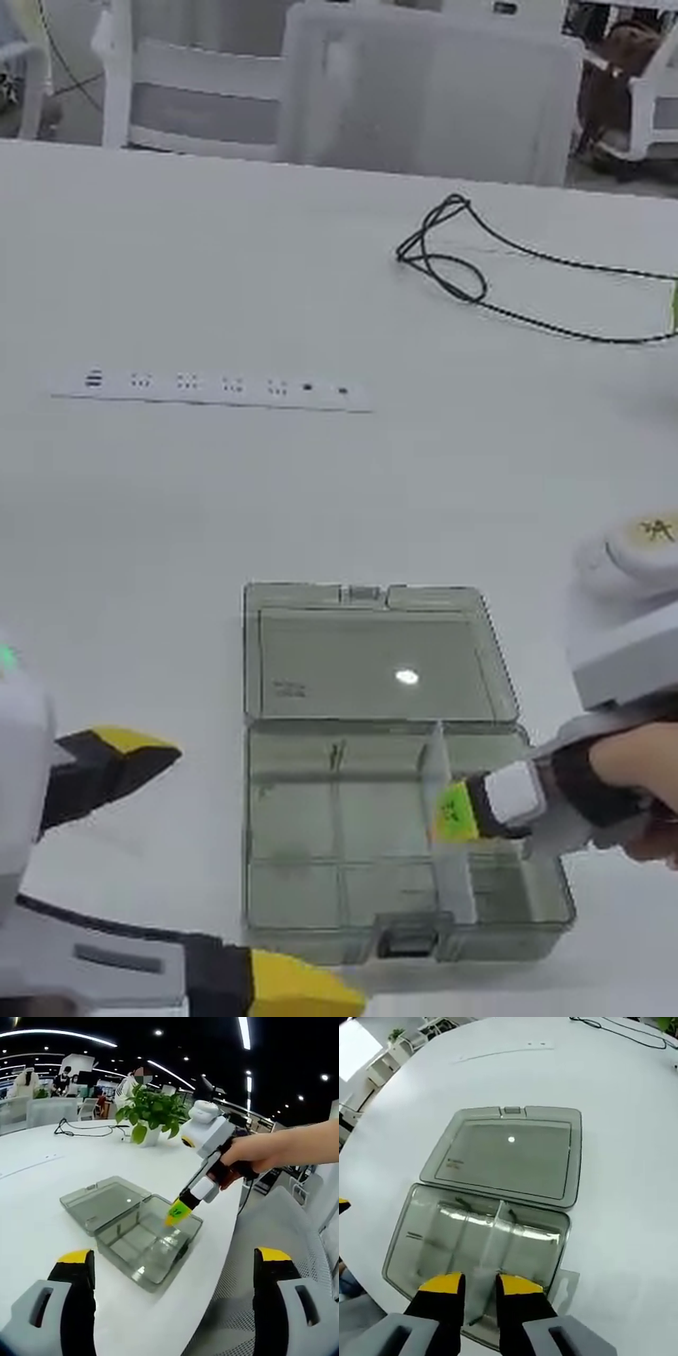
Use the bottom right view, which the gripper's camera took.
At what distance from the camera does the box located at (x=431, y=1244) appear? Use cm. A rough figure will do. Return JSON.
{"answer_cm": 18}
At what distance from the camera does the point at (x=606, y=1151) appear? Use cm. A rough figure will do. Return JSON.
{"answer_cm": 18}
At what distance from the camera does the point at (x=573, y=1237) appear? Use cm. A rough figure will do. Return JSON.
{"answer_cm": 15}
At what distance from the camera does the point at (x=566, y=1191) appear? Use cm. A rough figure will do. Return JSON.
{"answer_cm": 14}
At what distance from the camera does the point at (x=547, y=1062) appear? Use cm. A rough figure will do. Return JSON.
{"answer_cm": 27}
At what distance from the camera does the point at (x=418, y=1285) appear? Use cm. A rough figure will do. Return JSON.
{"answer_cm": 16}
